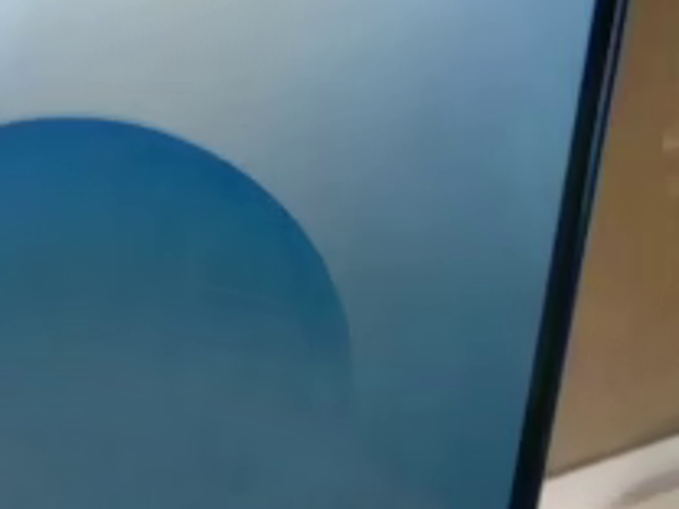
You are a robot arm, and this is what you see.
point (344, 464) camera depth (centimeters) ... 8.7
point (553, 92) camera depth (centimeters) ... 8.0
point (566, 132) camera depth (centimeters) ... 8.1
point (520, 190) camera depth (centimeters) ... 8.2
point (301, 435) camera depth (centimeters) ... 8.5
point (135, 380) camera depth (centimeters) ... 8.1
